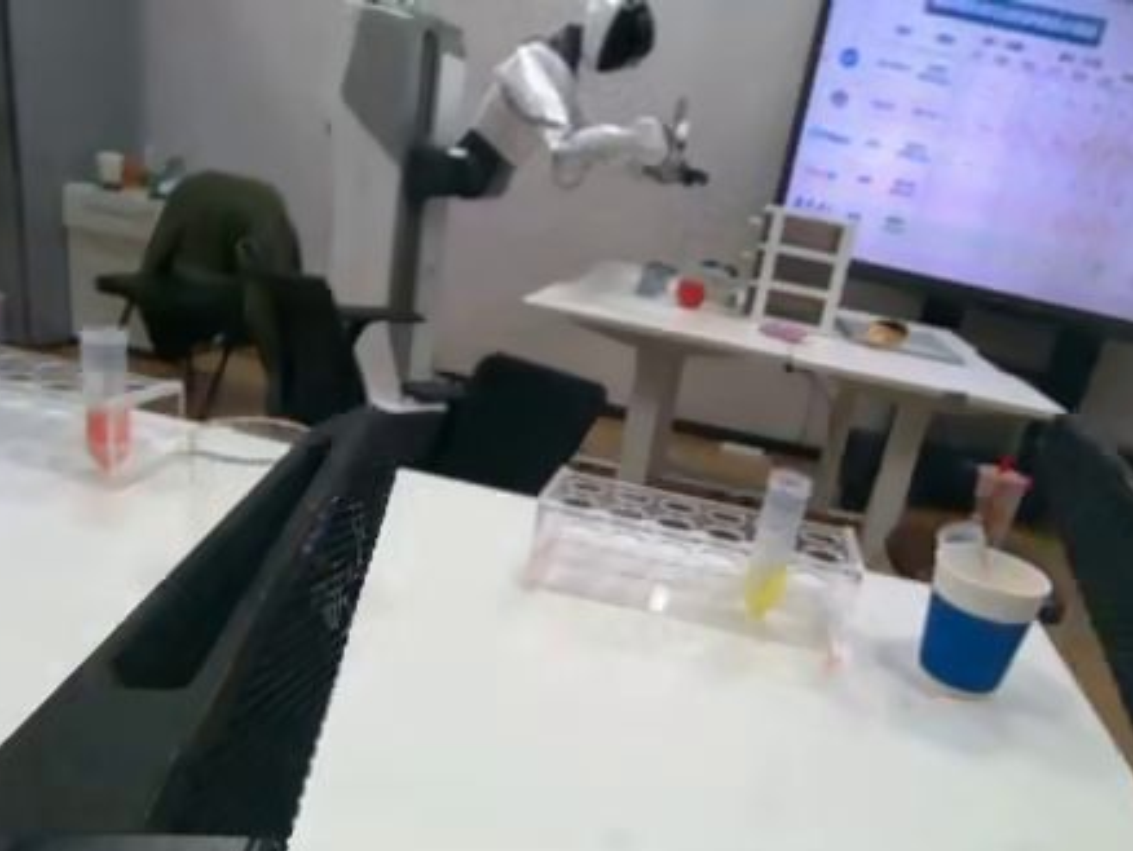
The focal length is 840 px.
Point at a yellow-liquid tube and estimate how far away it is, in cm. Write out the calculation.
Position in the image: (777, 549)
Endpoints: (753, 614), (793, 472)
Size in the image = √((793 - 753)² + (614 - 472)²) = 148 px
Real size ≈ 10.9 cm
Distance from the camera = focal length · real size / size in the image = 840 · 10.9 / 148 = 61.9 cm
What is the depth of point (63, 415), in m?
0.734
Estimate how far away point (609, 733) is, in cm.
49.1
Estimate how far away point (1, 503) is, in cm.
60.5
